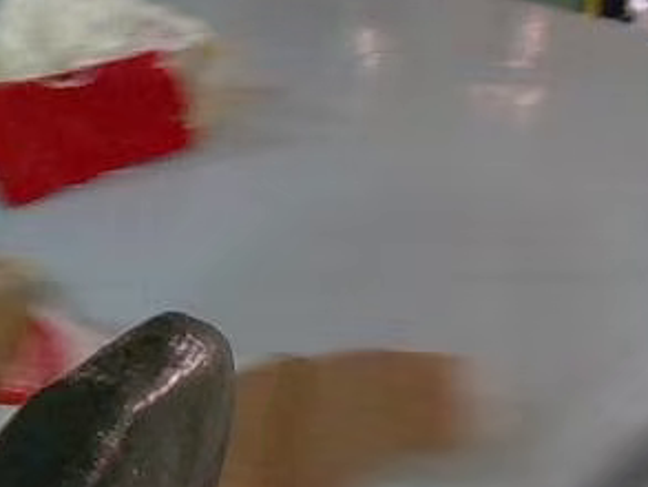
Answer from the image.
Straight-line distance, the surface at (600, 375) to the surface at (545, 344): 1 in.
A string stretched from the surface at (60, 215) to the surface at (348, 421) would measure 8 in.
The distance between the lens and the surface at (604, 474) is 9 in.
